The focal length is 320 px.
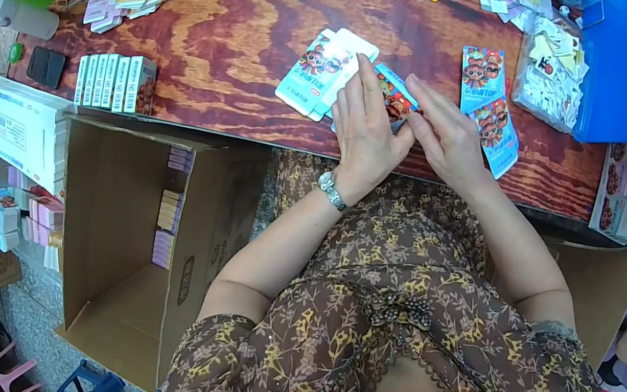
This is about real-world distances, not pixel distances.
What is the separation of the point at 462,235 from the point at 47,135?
81.6 cm

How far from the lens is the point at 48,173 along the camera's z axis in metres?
0.491

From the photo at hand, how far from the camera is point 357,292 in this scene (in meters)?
0.257

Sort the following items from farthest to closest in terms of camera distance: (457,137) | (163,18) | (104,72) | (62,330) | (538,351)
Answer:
(62,330)
(163,18)
(104,72)
(457,137)
(538,351)

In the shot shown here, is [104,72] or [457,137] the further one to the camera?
[104,72]

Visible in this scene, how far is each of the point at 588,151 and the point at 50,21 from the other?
1.237m

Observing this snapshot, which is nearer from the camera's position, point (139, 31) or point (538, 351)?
point (538, 351)

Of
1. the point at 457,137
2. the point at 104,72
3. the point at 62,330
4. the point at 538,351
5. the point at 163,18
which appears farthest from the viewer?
the point at 62,330

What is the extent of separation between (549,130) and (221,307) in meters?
0.588

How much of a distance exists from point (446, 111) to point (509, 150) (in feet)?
0.710

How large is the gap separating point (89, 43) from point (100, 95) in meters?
0.196

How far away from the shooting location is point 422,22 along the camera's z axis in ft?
1.426

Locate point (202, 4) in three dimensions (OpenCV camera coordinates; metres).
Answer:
(-0.195, -0.332, 0.452)

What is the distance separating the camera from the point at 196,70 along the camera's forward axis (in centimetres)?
46.9

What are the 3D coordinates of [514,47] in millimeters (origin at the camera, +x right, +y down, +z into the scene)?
(360, -257, 430)

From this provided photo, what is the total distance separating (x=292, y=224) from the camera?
1.170 ft

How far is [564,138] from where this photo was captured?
0.442 metres

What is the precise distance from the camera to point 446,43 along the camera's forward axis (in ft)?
1.420

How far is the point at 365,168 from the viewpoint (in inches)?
13.64

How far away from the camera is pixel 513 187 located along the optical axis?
18.06 inches

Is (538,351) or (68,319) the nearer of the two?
(538,351)

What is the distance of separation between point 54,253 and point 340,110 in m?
0.722

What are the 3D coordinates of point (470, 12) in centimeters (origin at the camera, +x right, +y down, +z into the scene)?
(27.2, -31.0, 42.4)
